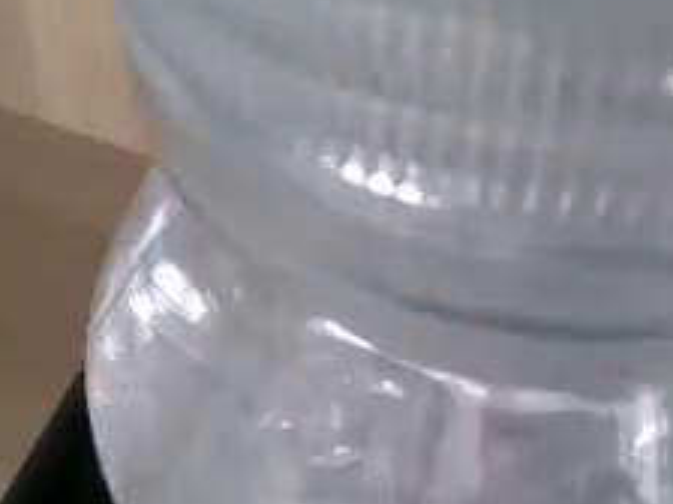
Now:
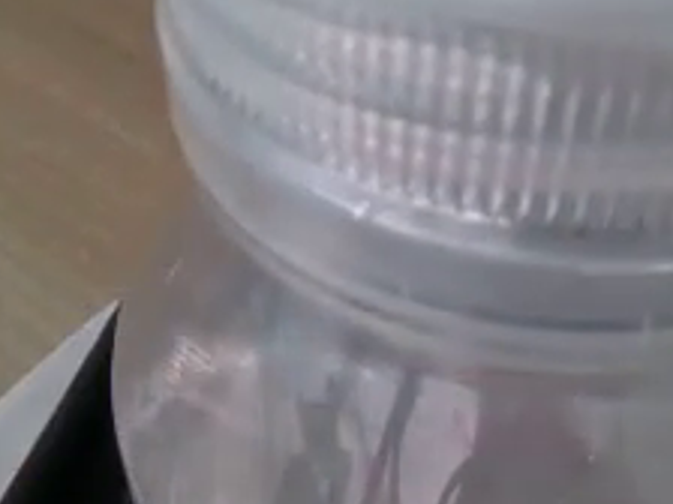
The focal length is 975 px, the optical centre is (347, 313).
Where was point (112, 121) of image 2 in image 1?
out of view
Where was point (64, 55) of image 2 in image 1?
out of view
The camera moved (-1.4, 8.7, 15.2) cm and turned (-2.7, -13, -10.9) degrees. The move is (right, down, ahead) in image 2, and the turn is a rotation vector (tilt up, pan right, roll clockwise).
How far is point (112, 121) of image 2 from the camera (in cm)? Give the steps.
In image 1: out of view, so can't triangulate
Estimated depth ≈ 29.7 cm
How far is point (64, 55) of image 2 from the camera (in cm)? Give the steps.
In image 1: out of view, so can't triangulate
Estimated depth ≈ 31.2 cm
